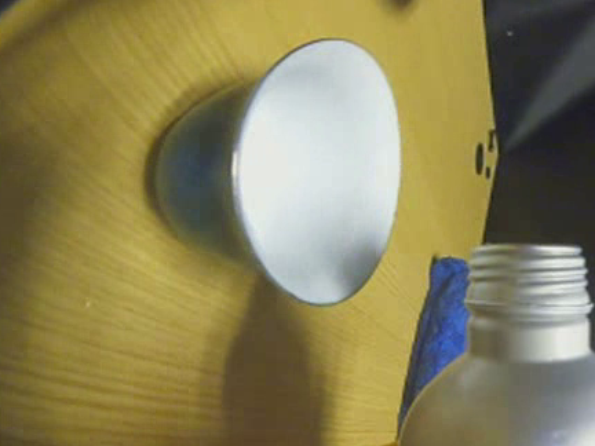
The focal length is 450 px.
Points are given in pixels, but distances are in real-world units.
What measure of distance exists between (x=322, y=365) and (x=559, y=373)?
13.6 centimetres

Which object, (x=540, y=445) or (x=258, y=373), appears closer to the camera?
(x=540, y=445)

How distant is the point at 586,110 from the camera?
18.18 inches

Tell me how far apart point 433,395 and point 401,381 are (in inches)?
8.42

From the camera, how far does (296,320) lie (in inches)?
6.97

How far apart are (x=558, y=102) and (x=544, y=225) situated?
0.627 ft

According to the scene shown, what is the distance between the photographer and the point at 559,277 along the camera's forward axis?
75 millimetres

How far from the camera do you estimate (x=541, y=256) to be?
0.077 meters

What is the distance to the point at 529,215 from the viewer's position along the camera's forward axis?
0.514m

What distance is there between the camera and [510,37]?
0.518m

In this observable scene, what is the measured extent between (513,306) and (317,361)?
0.127 meters

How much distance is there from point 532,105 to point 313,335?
19.42 inches

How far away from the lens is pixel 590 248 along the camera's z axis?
45.5 centimetres

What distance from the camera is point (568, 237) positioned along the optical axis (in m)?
0.478

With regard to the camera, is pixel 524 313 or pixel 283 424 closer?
pixel 524 313

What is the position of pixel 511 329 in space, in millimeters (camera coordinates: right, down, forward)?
(41, 24, 76)

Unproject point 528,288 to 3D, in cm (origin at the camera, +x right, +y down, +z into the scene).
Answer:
(4.5, 1.5, 7.6)

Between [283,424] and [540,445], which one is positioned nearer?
[540,445]

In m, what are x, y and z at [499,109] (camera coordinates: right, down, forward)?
(0.258, -0.183, 0.540)

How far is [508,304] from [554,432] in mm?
31

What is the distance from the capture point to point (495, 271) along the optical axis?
0.270 ft
